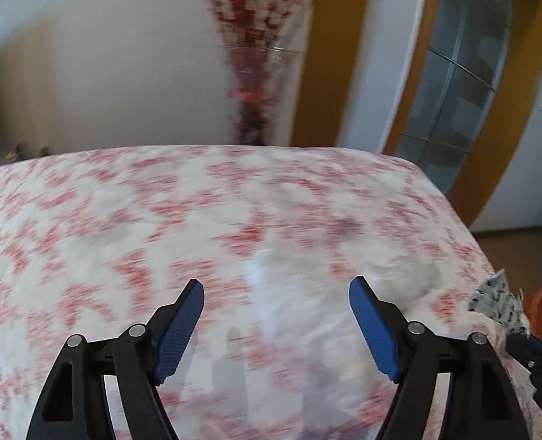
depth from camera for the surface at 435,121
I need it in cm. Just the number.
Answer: 104.3
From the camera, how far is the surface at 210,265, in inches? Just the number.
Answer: 7.1
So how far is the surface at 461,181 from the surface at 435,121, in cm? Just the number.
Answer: 55.8
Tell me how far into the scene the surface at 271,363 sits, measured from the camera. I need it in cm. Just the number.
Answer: 13.2
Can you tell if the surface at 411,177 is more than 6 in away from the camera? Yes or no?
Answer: yes
